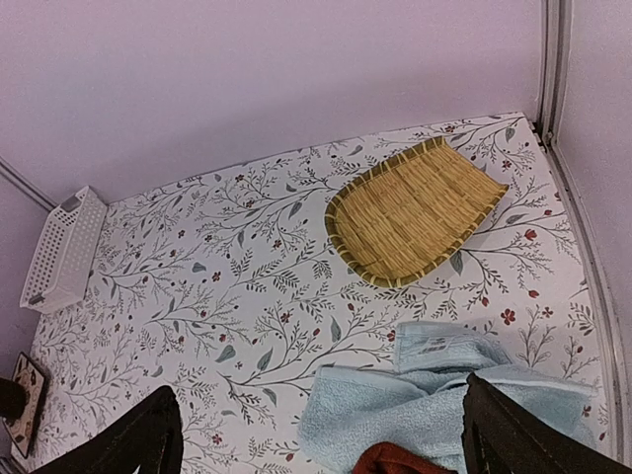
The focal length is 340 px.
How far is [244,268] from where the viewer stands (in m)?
0.477

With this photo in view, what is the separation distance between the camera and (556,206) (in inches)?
13.55

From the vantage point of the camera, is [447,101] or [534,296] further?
[447,101]

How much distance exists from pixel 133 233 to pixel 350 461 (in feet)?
1.998

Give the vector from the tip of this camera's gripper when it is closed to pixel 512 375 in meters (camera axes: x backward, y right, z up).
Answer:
(-0.134, 0.158, -0.063)

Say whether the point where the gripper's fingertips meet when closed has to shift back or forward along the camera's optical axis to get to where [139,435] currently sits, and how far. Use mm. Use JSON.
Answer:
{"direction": "back", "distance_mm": 25}

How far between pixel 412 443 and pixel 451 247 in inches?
7.97

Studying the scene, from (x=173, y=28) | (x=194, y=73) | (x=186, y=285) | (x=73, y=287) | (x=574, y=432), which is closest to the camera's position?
(x=574, y=432)

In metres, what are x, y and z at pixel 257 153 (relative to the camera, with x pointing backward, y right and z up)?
(-0.587, -0.108, 0.146)

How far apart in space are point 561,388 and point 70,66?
2.517ft

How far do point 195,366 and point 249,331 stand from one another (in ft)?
0.325

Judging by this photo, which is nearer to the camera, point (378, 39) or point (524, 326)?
point (524, 326)

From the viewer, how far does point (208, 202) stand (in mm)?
589

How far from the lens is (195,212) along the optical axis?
0.590 m

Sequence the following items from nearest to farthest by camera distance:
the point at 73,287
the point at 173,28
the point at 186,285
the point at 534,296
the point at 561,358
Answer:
the point at 561,358 < the point at 534,296 < the point at 173,28 < the point at 186,285 < the point at 73,287

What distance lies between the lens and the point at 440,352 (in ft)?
0.948

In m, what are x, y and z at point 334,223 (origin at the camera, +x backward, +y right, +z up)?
(-0.418, 0.021, 0.014)

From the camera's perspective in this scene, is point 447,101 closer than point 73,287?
Yes

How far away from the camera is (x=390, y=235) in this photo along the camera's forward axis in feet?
1.340

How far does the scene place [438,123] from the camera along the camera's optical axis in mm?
485

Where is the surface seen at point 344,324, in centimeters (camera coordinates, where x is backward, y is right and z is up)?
(-37.9, 3.1, -10.3)

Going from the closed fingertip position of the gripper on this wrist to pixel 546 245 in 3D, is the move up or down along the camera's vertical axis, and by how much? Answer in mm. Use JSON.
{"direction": "up", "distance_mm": 40}

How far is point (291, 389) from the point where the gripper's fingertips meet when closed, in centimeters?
29.5

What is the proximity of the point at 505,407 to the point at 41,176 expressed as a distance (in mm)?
1007

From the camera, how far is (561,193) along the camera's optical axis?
13.74 inches

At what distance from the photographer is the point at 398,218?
41.7 cm

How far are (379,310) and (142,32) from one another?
1.630 feet
